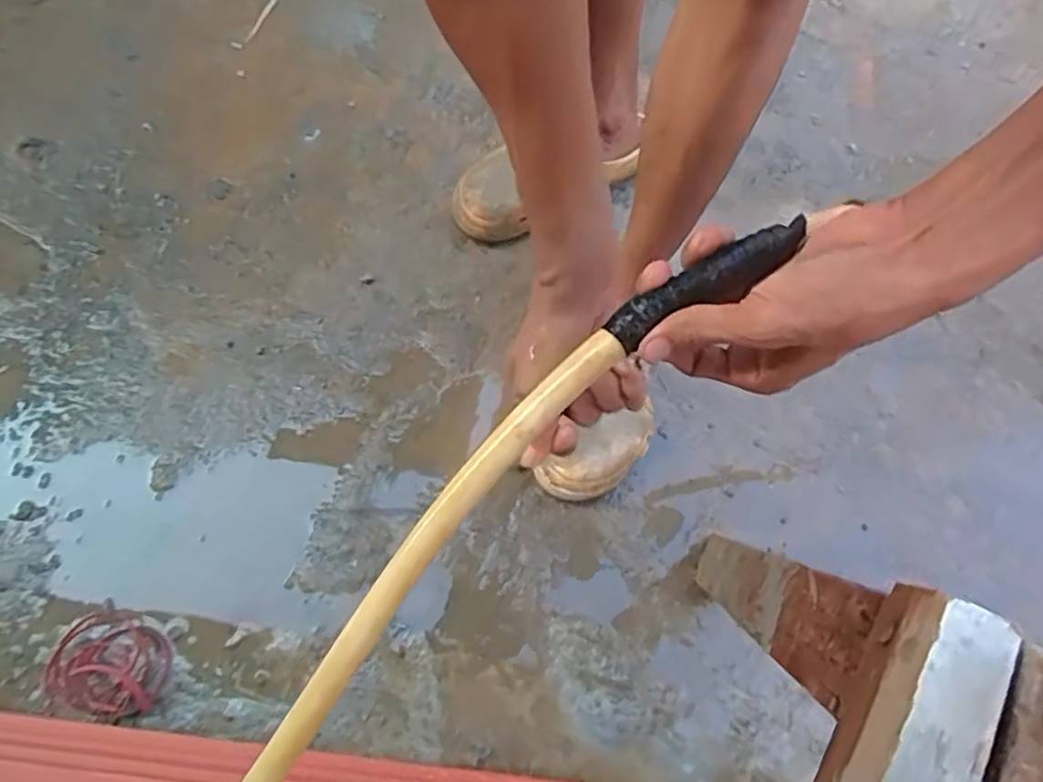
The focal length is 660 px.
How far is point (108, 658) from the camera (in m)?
0.63
